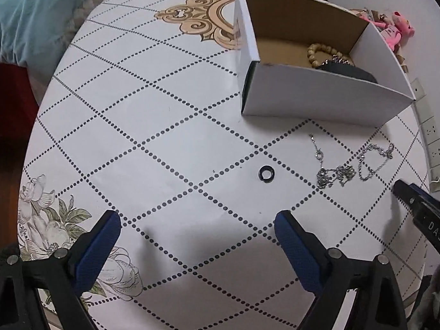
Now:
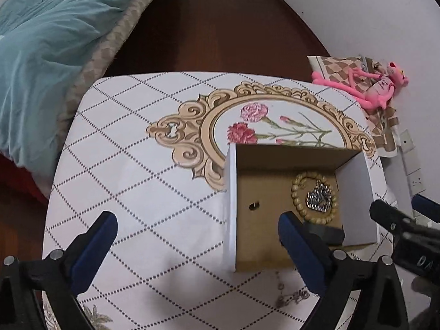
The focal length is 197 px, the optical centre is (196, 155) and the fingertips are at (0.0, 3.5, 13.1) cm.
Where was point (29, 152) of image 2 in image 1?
[33, 45]
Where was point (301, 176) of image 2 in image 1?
[315, 46]
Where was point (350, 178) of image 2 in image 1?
[369, 50]
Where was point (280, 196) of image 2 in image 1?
[296, 59]
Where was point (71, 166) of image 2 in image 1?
[75, 56]
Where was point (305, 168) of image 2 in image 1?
[319, 41]
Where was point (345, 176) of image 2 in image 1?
[361, 52]
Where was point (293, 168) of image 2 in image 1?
[306, 39]
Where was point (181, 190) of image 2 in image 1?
[189, 49]
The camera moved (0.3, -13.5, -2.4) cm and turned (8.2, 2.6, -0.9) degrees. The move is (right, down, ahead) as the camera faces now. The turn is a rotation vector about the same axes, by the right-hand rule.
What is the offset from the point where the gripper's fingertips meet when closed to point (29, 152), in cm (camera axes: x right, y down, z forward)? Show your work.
In image 1: (33, 45)
Lens distortion: too large to triangulate
Estimated depth ~ 21.7 cm
Right of the camera ~ -25.3 cm
Down from the camera ~ -0.5 cm
From the fingertips = (right, down, depth) - fingertips = (-25.3, -0.5, 21.7) - (0.0, 3.5, 13.1) = (-25.3, -4.0, 8.6) cm
Between the fingers? no
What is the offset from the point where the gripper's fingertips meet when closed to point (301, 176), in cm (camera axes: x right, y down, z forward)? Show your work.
In image 1: (315, 46)
Lens distortion: too large to triangulate
Estimated depth ~ 23.5 cm
Right of the camera ~ 13.9 cm
Down from the camera ~ 2.9 cm
From the fingertips = (right, down, depth) - fingertips = (13.9, 2.9, 23.5) - (0.0, 3.5, 13.1) = (13.9, -0.6, 10.4) cm
Between the fingers? no
